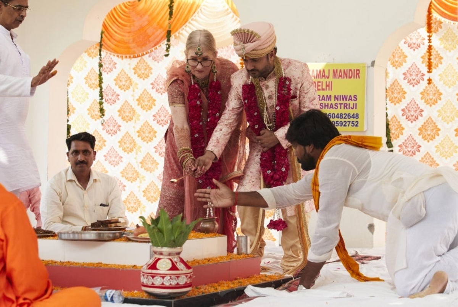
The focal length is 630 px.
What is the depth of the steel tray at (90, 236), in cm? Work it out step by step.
Opposite edges: (57, 236), (122, 236)
Actual size ≈ 37.5 cm
Size in pixels = 122 - 57 = 65 px
Depth = focal length * actual size / size in pixels = 630 * 37.5 / 65 = 363.5 cm
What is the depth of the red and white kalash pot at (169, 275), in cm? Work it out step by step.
Opposite edges: (140, 273), (193, 273)
Actual size ≈ 26.5 cm
Size in pixels = 193 - 140 = 53 px
Depth = focal length * actual size / size in pixels = 630 * 26.5 / 53 = 315.0 cm
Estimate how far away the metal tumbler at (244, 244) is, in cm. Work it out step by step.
Opposite edges: (243, 235), (243, 254)
Actual size ≈ 13.0 cm
Size in pixels = 254 - 235 = 19 px
Depth = focal length * actual size / size in pixels = 630 * 13.0 / 19 = 431.1 cm
